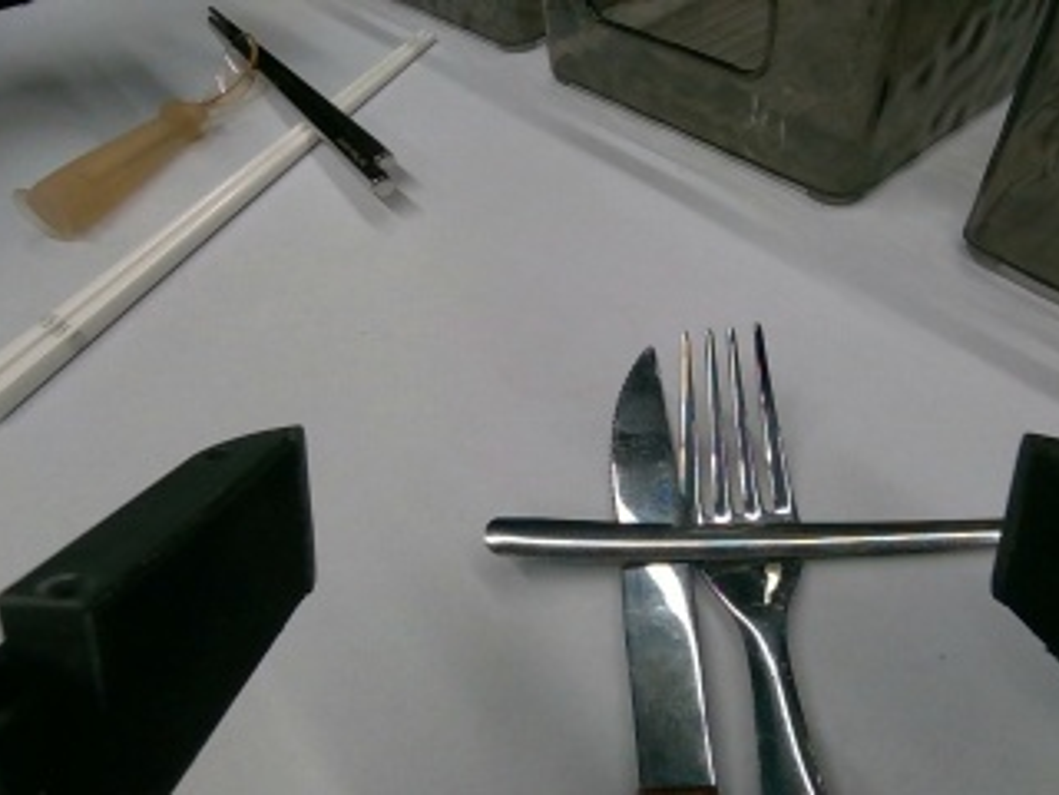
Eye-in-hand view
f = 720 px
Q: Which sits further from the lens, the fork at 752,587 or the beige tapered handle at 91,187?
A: My answer is the beige tapered handle.
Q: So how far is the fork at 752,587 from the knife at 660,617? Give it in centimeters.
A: Roughly 1.9 cm.
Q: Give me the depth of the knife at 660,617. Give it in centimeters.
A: Roughly 14.0 cm from the viewpoint.
